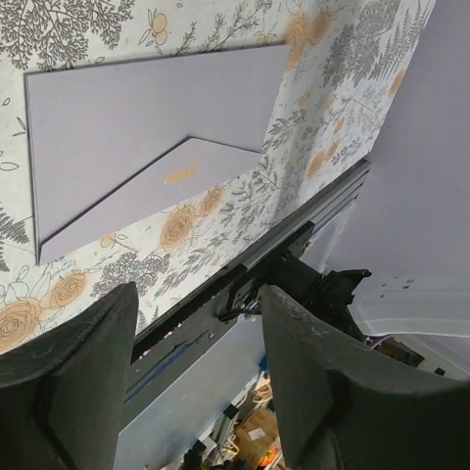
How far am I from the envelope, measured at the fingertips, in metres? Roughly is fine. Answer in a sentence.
The Euclidean distance from the gripper fingertips to the envelope is 0.13 m.
